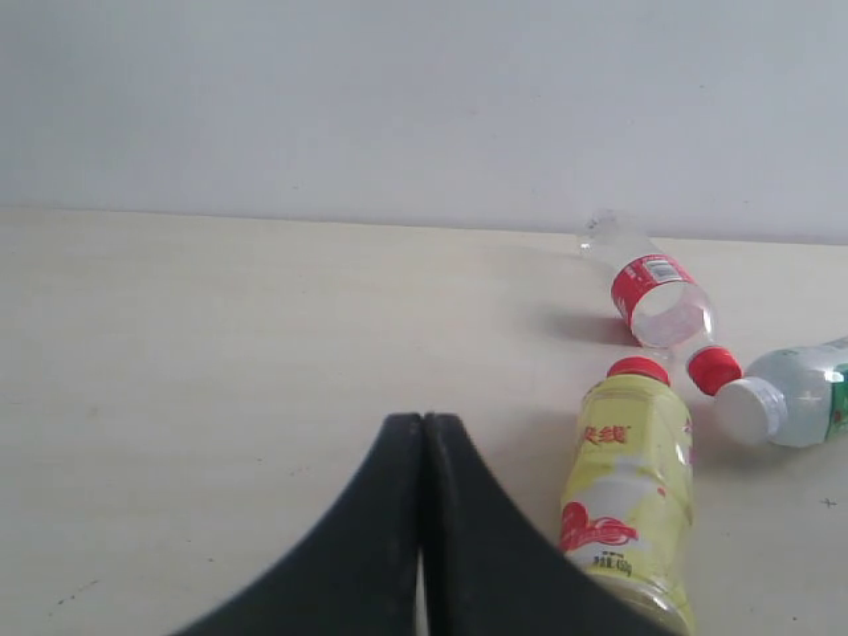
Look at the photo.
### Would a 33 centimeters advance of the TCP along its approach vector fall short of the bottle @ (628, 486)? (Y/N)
N

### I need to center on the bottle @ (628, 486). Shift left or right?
right

